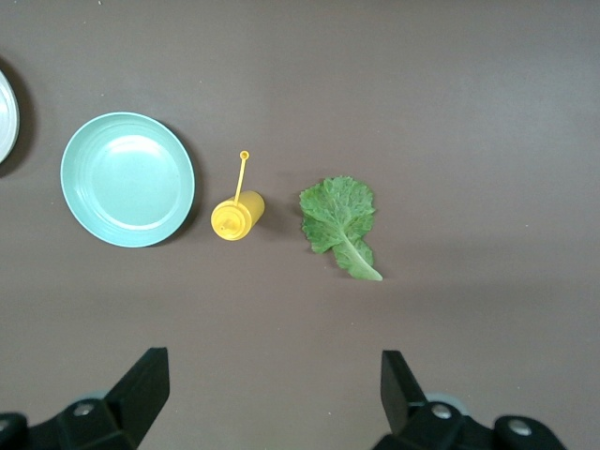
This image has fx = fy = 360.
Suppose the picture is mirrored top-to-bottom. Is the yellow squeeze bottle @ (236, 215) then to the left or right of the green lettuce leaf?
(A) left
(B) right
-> (A)
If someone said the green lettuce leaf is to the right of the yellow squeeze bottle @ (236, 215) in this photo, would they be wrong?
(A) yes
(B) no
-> (B)
